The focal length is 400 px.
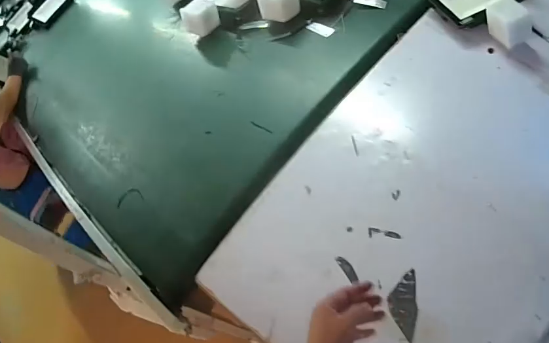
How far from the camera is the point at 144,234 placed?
0.708m

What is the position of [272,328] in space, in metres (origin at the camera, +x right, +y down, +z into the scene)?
(-0.006, 0.221, 0.540)

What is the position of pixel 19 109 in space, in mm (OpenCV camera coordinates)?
(-866, -247, 1161)

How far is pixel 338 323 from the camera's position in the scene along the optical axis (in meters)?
0.384

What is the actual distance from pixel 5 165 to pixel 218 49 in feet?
3.346

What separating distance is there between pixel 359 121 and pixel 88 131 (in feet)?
2.166

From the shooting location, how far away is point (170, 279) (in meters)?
0.649

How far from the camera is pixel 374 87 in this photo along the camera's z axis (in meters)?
0.696

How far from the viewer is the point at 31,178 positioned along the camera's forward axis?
138.6 cm

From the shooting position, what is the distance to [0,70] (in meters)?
1.283

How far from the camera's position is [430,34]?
0.730 meters

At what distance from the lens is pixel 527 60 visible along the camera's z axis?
62.5 centimetres

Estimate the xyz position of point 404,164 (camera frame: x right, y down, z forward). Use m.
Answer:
(0.202, -0.014, 0.611)

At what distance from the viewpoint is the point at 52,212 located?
1.554 metres
